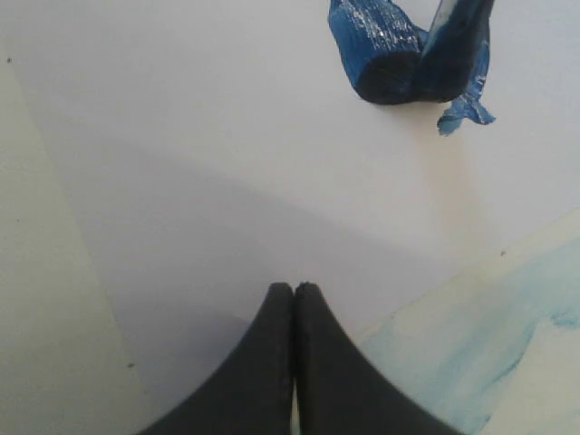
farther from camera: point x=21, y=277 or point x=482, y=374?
Point x=482, y=374
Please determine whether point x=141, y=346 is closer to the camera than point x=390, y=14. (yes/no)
Yes
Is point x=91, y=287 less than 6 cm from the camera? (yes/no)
No
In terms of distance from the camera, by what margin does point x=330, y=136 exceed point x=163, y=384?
3.6 cm
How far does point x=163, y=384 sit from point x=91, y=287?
3.3 cm
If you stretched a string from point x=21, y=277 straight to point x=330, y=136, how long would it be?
10.3 cm
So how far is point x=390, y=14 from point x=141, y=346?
14.7 cm
